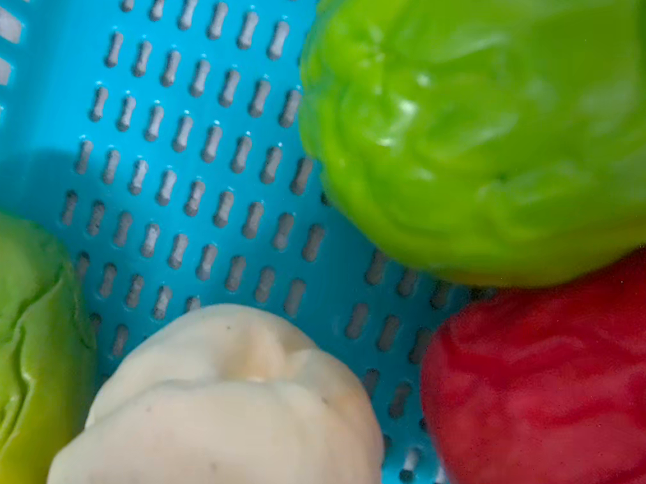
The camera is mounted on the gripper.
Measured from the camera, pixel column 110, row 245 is 117mm away.
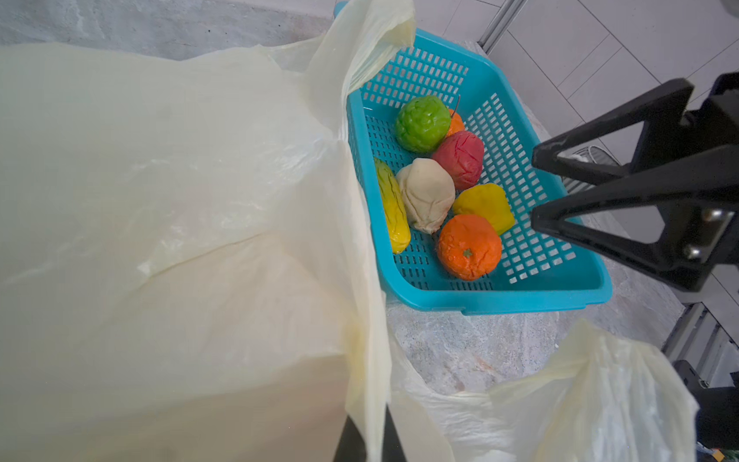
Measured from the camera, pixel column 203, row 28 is 415mm away.
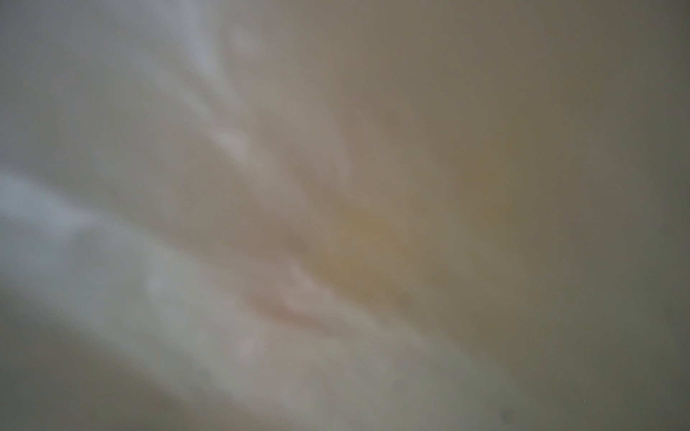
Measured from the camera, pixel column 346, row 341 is 112mm away.
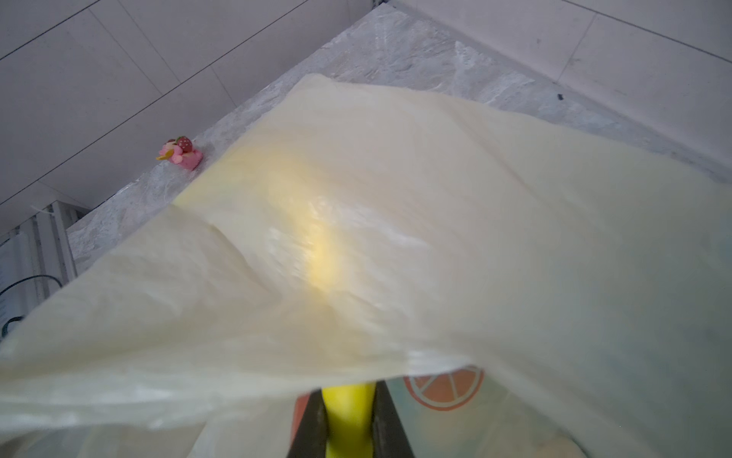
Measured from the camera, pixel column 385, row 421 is 66mm away.
